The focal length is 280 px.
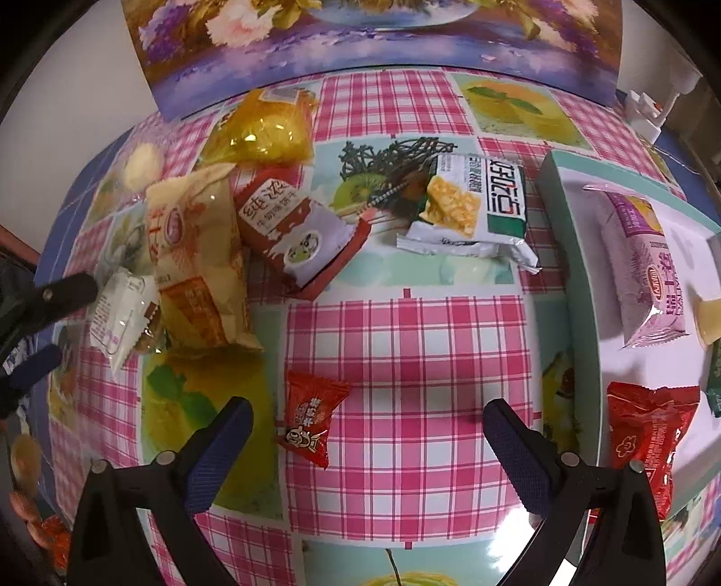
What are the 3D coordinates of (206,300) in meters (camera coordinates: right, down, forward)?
(-0.072, -0.008, 0.111)

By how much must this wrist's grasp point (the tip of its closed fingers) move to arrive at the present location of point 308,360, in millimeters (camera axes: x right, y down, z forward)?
(-29, -15, 4)

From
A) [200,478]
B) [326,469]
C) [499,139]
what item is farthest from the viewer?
[499,139]

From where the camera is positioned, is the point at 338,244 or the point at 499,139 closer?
the point at 338,244

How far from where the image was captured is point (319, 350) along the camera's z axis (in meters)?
0.134

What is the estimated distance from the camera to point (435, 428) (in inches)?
4.61

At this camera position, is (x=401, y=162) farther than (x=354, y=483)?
Yes

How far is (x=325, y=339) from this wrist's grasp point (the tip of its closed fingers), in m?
0.033

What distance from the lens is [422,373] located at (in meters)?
0.124

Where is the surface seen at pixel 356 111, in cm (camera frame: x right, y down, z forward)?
(-0.7, -16.7, 17.9)

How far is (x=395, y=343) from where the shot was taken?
0.426ft

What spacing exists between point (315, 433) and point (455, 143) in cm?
19.7

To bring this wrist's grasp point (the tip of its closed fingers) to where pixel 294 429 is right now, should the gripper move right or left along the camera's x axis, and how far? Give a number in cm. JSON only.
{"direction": "left", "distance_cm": 3.2}

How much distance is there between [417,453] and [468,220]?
108 mm

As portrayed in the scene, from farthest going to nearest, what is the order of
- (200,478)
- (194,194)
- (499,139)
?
(499,139) > (194,194) > (200,478)

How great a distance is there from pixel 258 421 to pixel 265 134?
0.155 metres

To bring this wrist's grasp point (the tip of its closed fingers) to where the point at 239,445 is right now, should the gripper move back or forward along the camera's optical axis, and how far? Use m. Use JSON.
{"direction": "back", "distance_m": 0.039}

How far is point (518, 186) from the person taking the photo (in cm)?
11.5

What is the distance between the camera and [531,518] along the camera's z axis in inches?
3.80

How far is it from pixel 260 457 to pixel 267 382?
0.040 metres

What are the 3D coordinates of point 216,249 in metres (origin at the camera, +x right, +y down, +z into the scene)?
(-0.069, -0.031, 0.113)

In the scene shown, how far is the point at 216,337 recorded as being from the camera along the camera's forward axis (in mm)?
117

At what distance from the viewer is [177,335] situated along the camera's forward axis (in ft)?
0.376

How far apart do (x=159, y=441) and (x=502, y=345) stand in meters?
0.213

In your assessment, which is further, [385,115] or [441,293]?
[385,115]

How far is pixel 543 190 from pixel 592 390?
12.1 cm

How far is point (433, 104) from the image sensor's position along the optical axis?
173 mm
